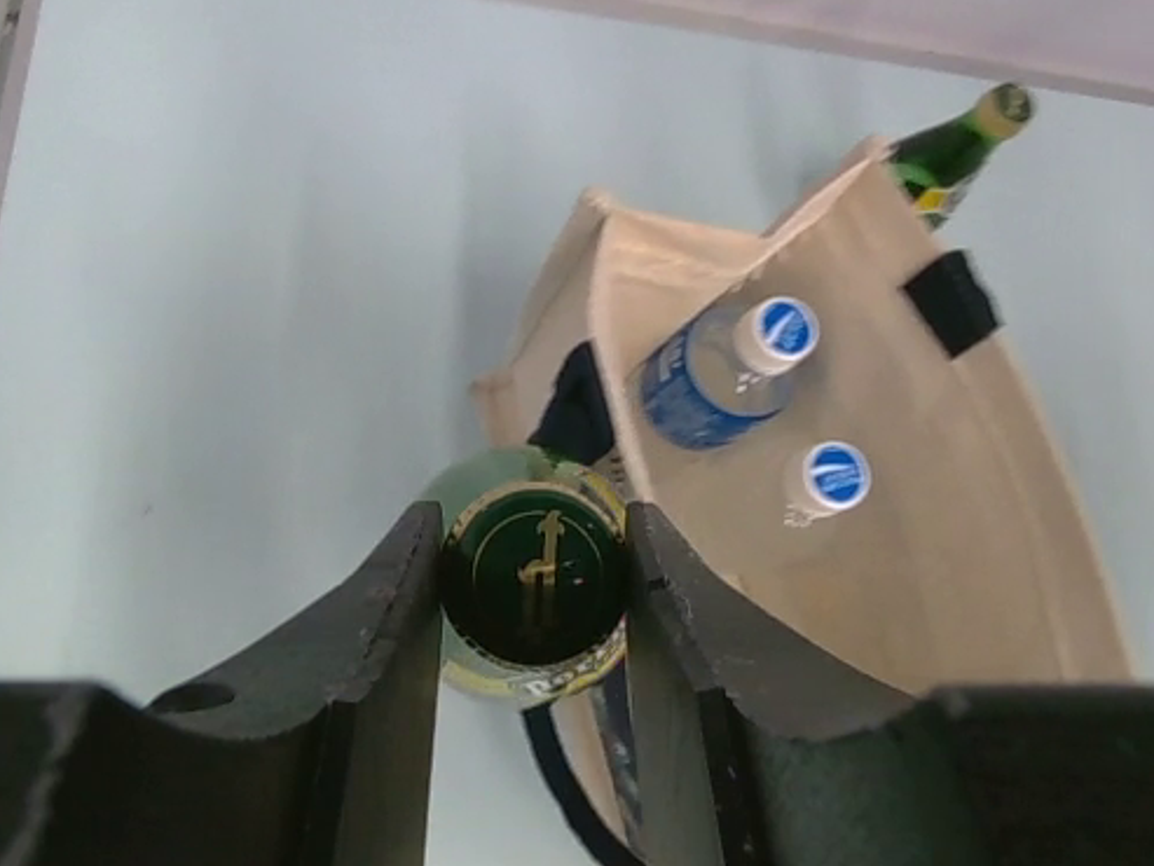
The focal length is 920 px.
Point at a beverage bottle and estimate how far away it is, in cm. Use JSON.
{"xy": [532, 567], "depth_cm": 12.8}
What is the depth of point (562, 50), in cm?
65.7
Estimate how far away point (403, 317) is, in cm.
58.0
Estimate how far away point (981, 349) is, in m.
0.372
